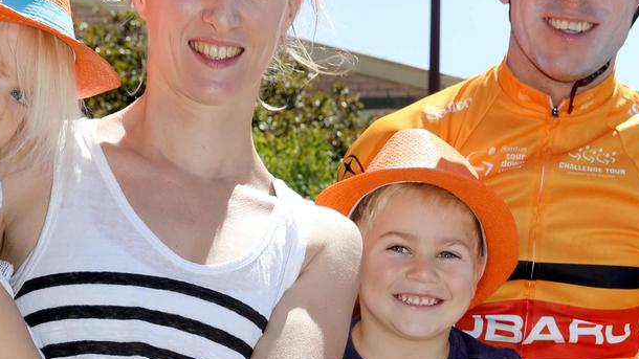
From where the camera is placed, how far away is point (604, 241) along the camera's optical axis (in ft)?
11.5

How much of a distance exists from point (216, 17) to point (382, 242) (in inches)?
31.8

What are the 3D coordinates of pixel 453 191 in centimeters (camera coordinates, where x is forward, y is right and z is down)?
(326, 35, 3)

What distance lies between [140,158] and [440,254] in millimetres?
863

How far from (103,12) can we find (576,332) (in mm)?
16803

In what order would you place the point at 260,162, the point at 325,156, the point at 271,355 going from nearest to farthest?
the point at 271,355 < the point at 260,162 < the point at 325,156

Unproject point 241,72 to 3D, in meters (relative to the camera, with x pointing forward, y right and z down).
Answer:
(2.82, -0.17, -0.24)

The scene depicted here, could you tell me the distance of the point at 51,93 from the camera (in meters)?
2.73

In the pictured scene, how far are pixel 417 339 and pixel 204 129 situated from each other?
30.5 inches

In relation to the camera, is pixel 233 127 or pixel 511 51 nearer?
pixel 233 127

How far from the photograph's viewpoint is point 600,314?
11.4 ft

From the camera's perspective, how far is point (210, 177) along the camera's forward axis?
287 cm

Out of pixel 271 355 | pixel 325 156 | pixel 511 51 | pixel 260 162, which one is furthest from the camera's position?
pixel 325 156

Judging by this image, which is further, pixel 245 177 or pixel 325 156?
pixel 325 156

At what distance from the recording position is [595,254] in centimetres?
350

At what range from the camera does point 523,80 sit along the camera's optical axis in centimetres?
376

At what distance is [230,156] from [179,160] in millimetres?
124

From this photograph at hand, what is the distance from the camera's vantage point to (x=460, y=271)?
3.21 meters

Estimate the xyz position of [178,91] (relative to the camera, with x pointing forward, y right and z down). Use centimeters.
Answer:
(284, -32, -20)

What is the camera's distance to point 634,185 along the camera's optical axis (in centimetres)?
351

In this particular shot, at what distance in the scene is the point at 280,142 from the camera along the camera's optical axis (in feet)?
40.3

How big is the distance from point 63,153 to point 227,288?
1.49 ft

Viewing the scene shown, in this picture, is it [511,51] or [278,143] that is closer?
[511,51]
